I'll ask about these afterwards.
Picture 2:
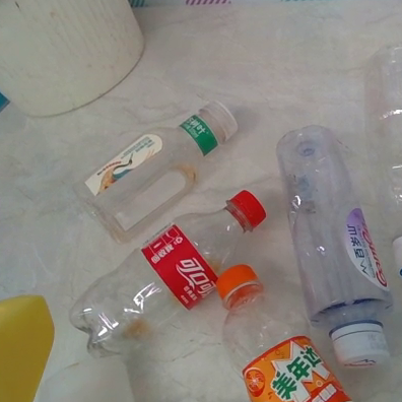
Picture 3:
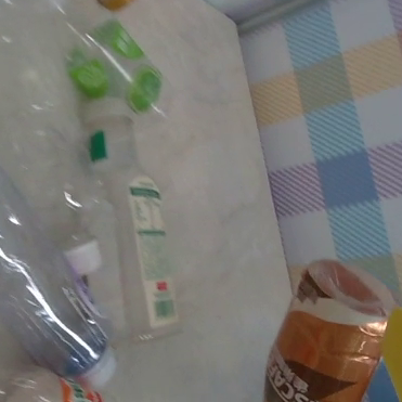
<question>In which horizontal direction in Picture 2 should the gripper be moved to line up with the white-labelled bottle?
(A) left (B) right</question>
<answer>(B)</answer>
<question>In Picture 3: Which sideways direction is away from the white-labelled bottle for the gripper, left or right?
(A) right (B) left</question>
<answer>(A)</answer>
